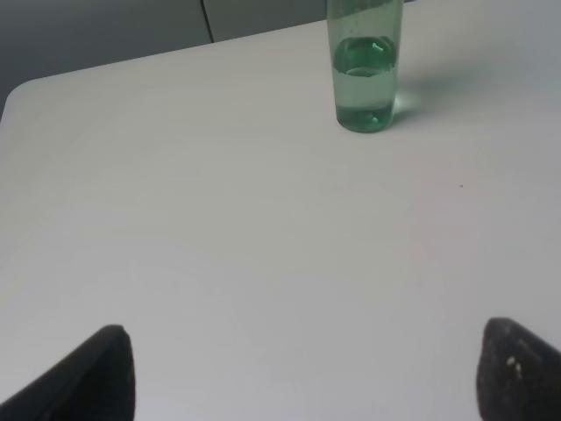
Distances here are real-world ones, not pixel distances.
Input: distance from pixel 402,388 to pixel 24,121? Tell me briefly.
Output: 496 mm or so.
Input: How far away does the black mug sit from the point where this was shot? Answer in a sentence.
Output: This image doesn't seem to have a black mug in it.
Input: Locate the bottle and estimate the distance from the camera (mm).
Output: 367,74, 474 mm
